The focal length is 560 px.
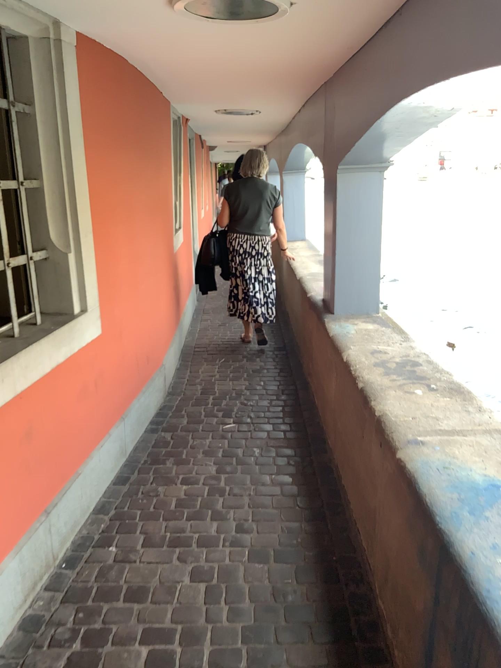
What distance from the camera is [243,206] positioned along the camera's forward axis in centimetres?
453

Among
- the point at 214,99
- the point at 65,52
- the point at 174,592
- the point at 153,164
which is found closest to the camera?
the point at 174,592

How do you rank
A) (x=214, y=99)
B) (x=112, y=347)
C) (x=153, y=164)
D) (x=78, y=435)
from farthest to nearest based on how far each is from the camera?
(x=214, y=99), (x=153, y=164), (x=112, y=347), (x=78, y=435)

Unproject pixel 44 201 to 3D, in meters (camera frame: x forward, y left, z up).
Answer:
(2.23, 0.82, 0.50)

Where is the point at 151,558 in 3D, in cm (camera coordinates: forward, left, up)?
(215, 38, -89)

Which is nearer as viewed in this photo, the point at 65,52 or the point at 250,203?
the point at 65,52

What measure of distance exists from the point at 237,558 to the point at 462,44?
6.05ft

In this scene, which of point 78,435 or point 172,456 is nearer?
point 78,435

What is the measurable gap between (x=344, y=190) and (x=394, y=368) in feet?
4.04

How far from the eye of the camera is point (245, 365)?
4262 mm

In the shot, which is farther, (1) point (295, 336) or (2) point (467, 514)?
(1) point (295, 336)

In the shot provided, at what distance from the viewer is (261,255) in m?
4.59

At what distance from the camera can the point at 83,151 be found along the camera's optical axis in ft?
7.50

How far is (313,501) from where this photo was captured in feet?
8.25

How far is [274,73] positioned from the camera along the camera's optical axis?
292cm

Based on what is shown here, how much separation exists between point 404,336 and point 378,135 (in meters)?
0.99

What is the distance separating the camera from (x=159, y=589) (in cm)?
199

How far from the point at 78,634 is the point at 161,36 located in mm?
2223

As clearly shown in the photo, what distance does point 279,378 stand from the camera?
13.1 feet

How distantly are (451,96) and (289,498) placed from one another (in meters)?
1.76

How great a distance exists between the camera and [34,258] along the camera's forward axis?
2.18m

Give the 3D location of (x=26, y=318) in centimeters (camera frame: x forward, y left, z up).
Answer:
(207, 83, 3)

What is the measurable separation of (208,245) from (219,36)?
260 cm
